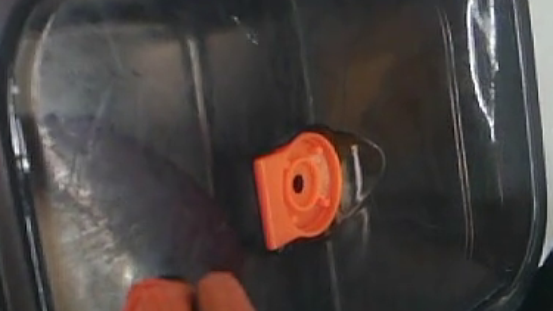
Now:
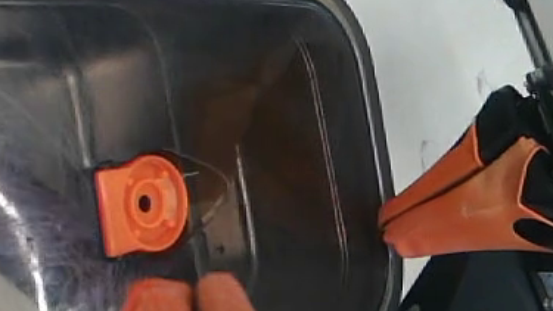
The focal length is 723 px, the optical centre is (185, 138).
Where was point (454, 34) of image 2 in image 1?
out of view
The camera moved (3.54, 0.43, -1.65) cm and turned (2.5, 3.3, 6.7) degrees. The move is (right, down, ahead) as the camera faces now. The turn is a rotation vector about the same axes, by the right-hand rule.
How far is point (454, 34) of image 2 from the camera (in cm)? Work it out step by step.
Same point in image 1: out of view, so can't triangulate
Depth by eye ≈ 52.3 cm
